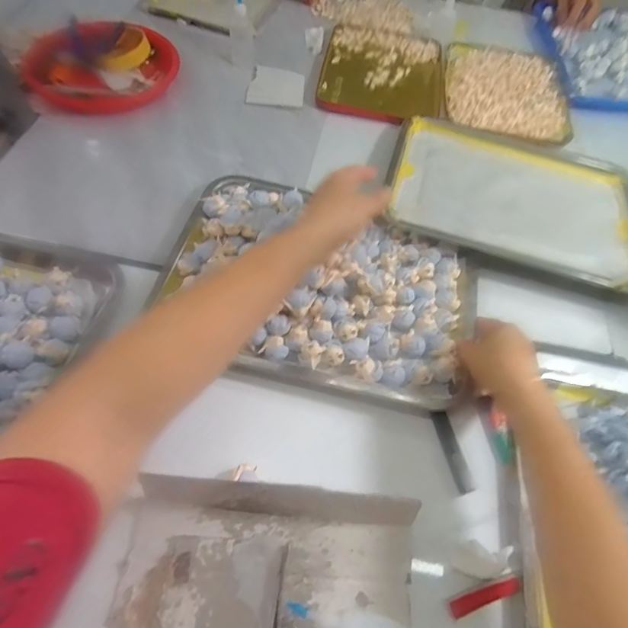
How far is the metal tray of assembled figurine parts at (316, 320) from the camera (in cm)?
50.5
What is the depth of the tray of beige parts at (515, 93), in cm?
76.8
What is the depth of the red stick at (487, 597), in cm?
37.0
